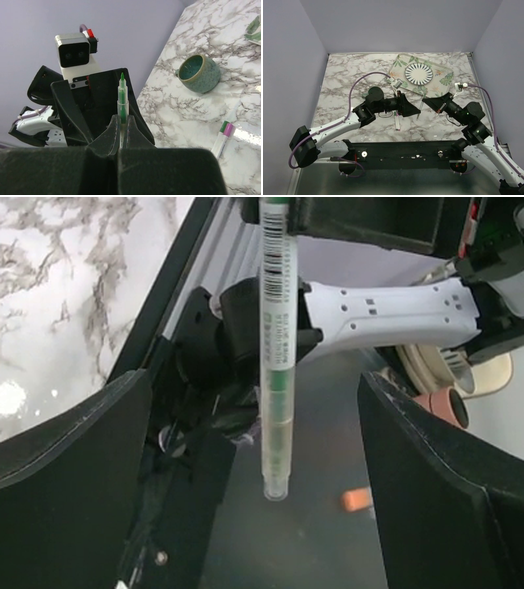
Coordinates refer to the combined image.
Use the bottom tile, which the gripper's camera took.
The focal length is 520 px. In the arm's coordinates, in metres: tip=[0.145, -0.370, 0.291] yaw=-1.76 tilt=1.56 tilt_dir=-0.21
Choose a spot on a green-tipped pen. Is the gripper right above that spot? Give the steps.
Green-tipped pen: pixel (275, 263)
Where the gripper would land: (253, 384)
Gap right in the image ~ -0.022 m (measured in the arm's xy plane; from this camera angle, the point appears right of the landing spot)
Gap up in the image ~ 0.014 m
Image right, in the arm's axes = (cos(yaw), sin(yaw)) = (cos(-1.76), sin(-1.76)) = (-0.188, -0.982)
Image up, in the arm's axes = (-sin(yaw), cos(yaw)) = (0.982, -0.188)
Move = gap right * image right + gap up * image up = -0.022 * (-0.188, -0.982) + 0.014 * (0.982, -0.188) = (0.018, 0.019) m
Target = tip + move = (0.145, -0.370) + (0.018, 0.019) = (0.163, -0.351) m
Distance to move = sqrt(0.018**2 + 0.019**2) = 0.026 m
Lined up (within 0.02 m)? 0.026 >= 0.02, so no
